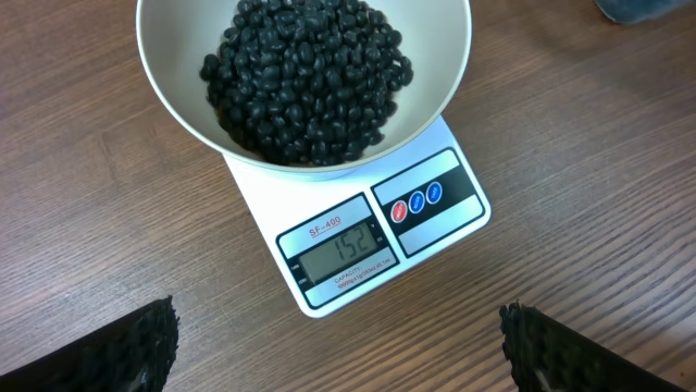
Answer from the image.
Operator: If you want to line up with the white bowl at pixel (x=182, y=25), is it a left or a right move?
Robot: Left.
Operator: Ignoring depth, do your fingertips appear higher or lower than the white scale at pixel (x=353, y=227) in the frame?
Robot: Lower.
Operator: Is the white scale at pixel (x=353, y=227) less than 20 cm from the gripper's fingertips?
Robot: Yes.
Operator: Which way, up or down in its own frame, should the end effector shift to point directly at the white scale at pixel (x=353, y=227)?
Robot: Down.
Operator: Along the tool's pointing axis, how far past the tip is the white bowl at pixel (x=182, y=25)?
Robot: 0.154 m.
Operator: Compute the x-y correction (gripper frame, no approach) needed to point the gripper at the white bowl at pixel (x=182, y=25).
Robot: Left by 0.096 m, up by 0.072 m.
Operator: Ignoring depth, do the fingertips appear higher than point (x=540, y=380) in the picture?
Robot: Yes.
